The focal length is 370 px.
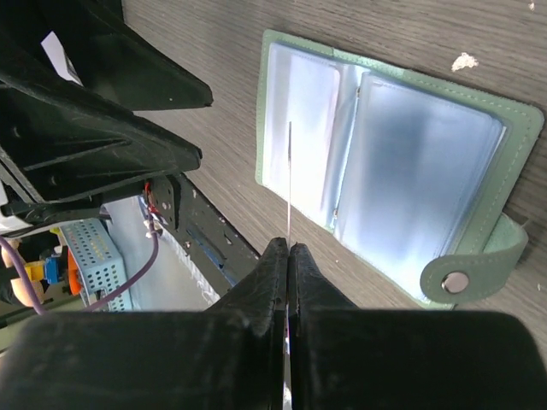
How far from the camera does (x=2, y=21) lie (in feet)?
0.58

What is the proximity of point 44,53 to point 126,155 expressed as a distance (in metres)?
0.08

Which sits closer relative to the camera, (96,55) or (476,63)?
(476,63)

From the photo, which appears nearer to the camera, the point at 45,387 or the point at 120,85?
the point at 45,387

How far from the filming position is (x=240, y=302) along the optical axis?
0.276 feet

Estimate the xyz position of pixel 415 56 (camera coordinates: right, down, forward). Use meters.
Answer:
(0.061, -0.064, 0.154)

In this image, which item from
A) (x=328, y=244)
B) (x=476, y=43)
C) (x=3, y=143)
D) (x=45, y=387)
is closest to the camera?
(x=45, y=387)

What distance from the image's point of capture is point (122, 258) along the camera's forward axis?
2.691 feet

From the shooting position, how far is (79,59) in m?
0.22

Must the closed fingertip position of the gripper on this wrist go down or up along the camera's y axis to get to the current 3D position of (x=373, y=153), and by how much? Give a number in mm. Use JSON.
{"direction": "up", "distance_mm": 43}

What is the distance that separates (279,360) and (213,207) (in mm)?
312

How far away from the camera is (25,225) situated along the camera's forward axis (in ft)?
1.32

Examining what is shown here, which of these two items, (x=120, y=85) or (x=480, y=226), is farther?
(x=120, y=85)

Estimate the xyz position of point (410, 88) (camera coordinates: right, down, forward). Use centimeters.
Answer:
(5.8, -4.9, 15.2)

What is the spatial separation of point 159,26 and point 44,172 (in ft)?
0.74

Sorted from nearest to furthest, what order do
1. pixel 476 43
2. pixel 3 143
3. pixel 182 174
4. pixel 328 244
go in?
pixel 476 43 → pixel 3 143 → pixel 328 244 → pixel 182 174

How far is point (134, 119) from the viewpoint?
17.9 centimetres

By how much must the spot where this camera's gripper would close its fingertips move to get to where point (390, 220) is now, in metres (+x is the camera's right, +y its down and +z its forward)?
(0.052, -0.010, 0.033)

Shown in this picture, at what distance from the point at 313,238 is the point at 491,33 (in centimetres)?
15.8

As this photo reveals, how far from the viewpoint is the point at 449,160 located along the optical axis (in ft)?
0.48

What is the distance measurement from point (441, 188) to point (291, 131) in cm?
9.8

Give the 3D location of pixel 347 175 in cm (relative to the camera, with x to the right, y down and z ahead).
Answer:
(4.0, -1.6, 19.7)

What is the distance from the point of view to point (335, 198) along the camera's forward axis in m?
0.21

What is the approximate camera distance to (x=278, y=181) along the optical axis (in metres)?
0.25

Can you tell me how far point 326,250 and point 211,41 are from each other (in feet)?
0.59

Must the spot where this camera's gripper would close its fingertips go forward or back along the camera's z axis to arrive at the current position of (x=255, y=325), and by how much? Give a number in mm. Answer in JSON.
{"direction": "back", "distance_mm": 107}

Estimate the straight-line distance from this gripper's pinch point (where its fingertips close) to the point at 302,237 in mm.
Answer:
111
